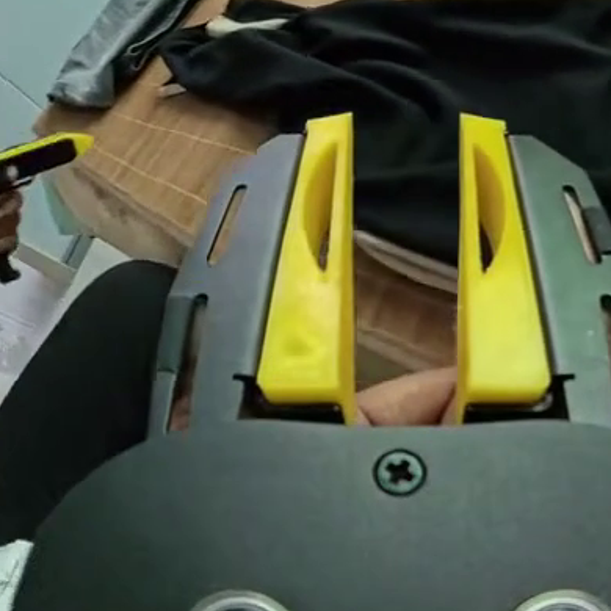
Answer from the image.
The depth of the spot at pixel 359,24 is 16.8 inches.
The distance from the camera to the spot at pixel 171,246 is 21.2 inches.
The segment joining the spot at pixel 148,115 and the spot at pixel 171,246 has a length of 11.2 inches.
